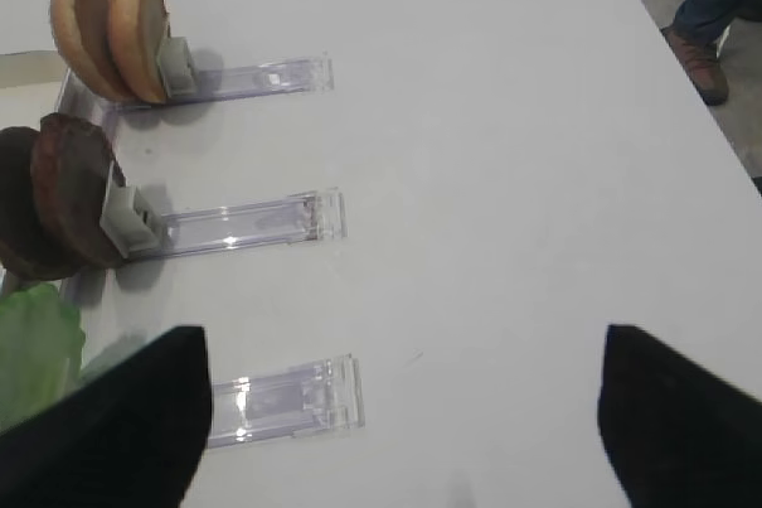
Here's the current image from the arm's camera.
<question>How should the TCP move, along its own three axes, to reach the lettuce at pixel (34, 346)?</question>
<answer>16.7 centimetres to the left / 8.0 centimetres down / 13.9 centimetres forward</answer>
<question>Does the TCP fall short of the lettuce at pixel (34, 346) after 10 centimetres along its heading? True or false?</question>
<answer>true</answer>
